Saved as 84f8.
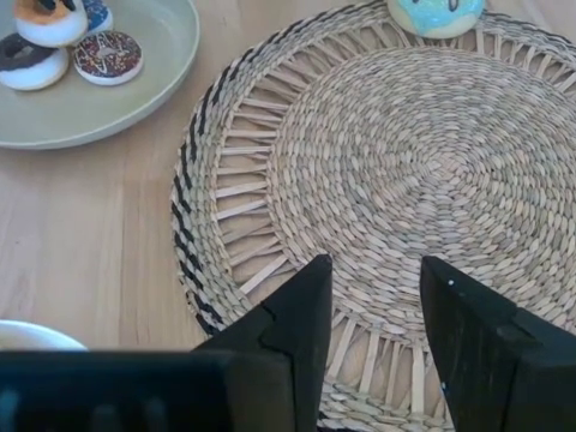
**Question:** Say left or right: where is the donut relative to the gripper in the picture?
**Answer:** Left

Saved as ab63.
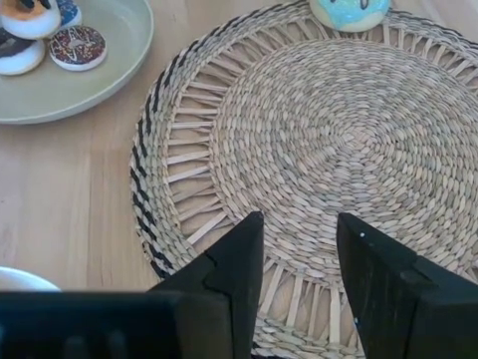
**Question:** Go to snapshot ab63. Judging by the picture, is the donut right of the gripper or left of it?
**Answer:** Left

